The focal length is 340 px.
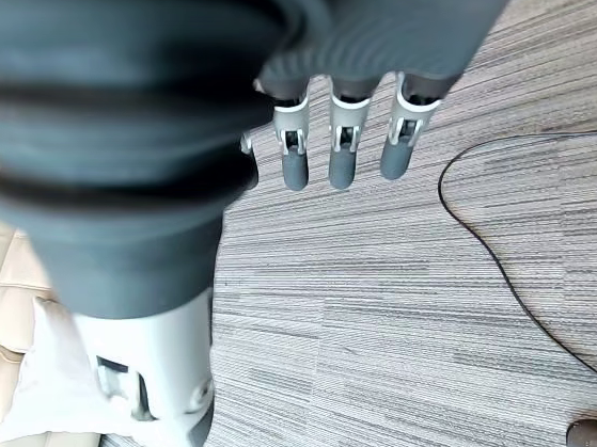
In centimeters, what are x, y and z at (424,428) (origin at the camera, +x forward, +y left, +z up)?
(60.0, -22.9, -37.2)

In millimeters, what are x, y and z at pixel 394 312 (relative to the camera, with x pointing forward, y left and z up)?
(705, -200, -186)

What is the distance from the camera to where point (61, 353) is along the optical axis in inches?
36.98

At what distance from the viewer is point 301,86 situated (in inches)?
4.64

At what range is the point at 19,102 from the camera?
44 mm

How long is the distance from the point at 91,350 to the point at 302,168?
120 mm

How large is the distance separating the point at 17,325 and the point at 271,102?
1333 millimetres

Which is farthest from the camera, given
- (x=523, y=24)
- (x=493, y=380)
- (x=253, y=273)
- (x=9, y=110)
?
(x=253, y=273)

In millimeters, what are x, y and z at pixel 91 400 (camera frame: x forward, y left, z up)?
(940, 622, -533)

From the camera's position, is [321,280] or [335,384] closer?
[335,384]

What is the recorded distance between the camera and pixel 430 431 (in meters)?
0.59

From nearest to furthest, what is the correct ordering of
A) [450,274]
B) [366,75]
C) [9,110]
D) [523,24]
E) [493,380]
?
[9,110]
[366,75]
[493,380]
[450,274]
[523,24]

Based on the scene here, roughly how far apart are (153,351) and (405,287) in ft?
2.28

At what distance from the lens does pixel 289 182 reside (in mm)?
171

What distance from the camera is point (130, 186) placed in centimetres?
5.1

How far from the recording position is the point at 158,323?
0.07m

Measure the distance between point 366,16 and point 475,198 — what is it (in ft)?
2.34

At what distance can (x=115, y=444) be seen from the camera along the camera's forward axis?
1.08 meters

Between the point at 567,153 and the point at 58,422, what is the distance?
4.551 ft

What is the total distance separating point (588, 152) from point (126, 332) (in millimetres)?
765

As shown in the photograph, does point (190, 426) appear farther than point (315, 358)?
No

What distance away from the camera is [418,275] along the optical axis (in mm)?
703

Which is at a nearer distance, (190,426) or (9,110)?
(9,110)
